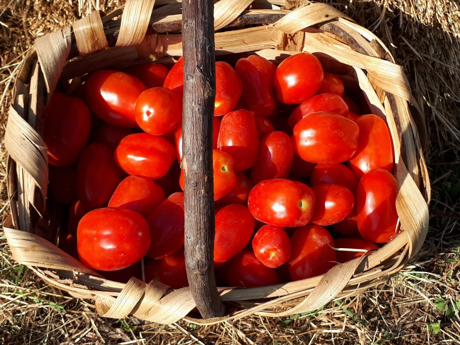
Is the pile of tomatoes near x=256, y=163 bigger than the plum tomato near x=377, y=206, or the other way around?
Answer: the pile of tomatoes
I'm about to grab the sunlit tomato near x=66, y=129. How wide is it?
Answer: around 4.0 centimetres
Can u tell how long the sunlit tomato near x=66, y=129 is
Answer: around 6.2 centimetres
